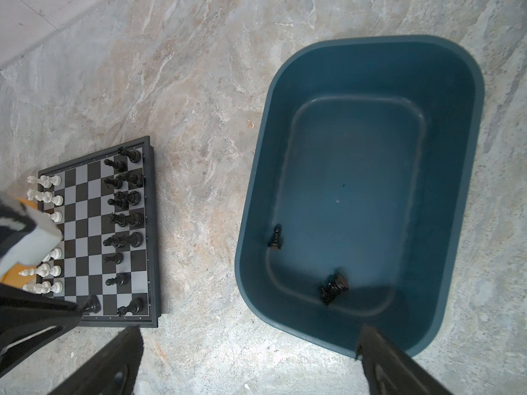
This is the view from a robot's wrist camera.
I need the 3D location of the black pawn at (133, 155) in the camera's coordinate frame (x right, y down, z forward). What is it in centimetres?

(-16.4, -7.7, 31.6)

